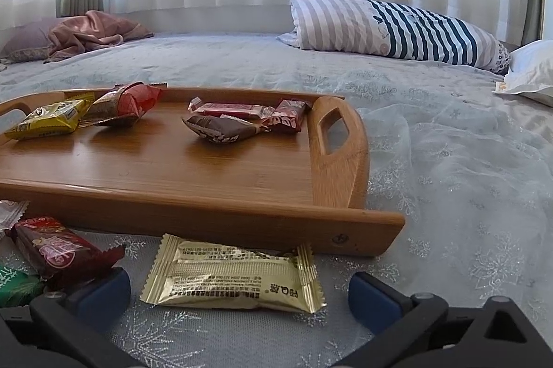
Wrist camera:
**Question:** If the arm must stay on the far side of the dark red packet seen at 61,250 from the gold packet seen at 238,279, which side of the dark red packet seen at 61,250 should it be on, right or left?
**Answer:** left

**Question:** Is the list [the gold packet seen at 238,279, the dark red packet seen at 61,250] already sorted by image x from largest to smallest, with x growing rightward?
**Answer:** yes

**Question:** If the left half of the photo were blacked out, could you still see the part of the striped pillow seen at 396,29?
**Answer:** yes

